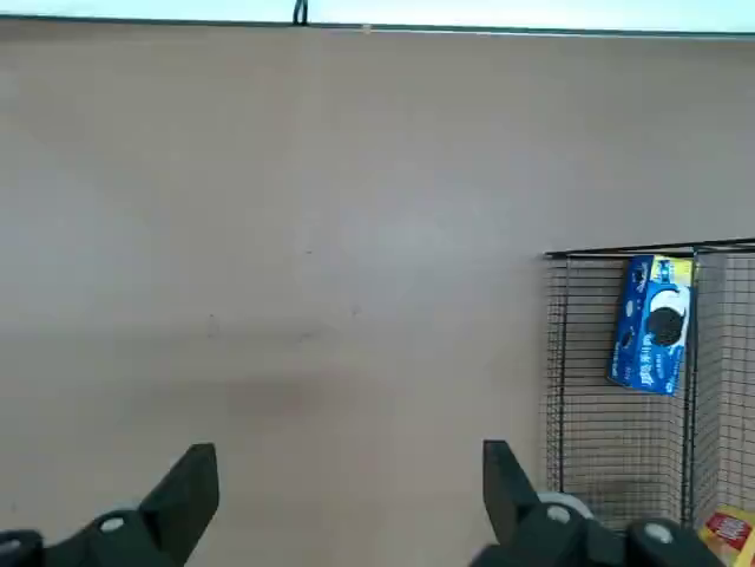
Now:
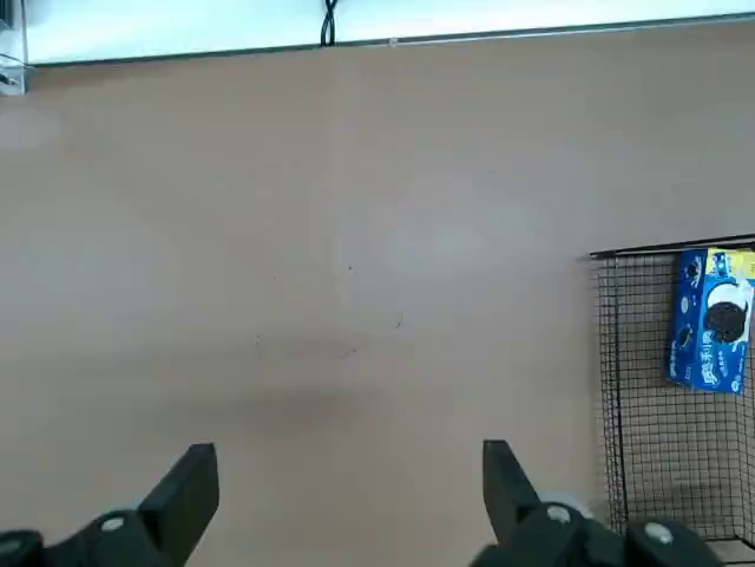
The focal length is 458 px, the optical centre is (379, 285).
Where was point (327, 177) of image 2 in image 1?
[291, 160]
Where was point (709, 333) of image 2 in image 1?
[649, 336]
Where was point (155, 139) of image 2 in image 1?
[112, 106]
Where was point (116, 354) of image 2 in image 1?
[59, 328]
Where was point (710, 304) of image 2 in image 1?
[653, 308]
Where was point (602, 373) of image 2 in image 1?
[548, 370]
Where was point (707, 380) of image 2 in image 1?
[644, 381]
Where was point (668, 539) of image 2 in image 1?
on the gripper
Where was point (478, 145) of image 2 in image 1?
[444, 139]
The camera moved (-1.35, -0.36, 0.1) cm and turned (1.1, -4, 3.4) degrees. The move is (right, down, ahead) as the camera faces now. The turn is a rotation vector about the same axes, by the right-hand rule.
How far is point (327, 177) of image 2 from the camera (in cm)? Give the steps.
Match in image 1: (291, 160)
Lens distortion: small
Corrected for the turn = (291, 160) rotated by (-1.1, 4, -3.4) degrees = (317, 175)
Disparity in x = 317 - 327 = -10 px
Pixels from centre = 317 - 379 = -62 px
Depth = (focal length * move right - pixels from centre * move ahead) / disparity = (458 * (-1.35) - (-62) * 0.1) / (-10) = (-618.3 - (-6.2)) / (-10) = -612.1 / (-10) = 61.2 cm
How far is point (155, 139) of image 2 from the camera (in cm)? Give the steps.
Match in image 1: (112, 106)
Lens distortion: small
Corrected for the turn = (112, 106) rotated by (-1.1, 4, -3.4) degrees = (146, 137)
Disparity in x = 146 - 155 = -9 px, too small to triangulate
Depth by eye ≈ 61.8 cm
